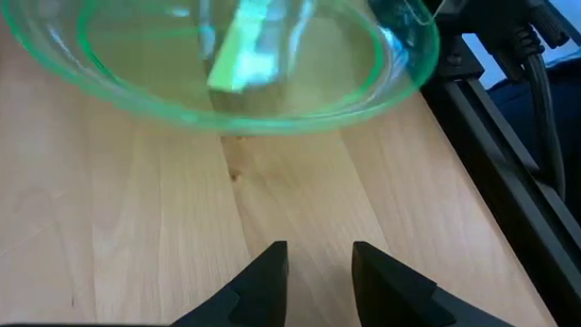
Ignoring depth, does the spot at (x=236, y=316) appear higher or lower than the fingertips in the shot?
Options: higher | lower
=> lower
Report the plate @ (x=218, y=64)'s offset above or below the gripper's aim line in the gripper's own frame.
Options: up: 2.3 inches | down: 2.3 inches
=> up: 2.3 inches
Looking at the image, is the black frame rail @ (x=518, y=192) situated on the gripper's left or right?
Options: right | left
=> right
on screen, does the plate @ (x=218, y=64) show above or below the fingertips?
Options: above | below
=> above
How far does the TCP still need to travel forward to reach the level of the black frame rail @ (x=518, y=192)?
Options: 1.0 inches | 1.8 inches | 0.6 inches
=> 1.0 inches
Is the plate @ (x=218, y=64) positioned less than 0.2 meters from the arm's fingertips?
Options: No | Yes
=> Yes
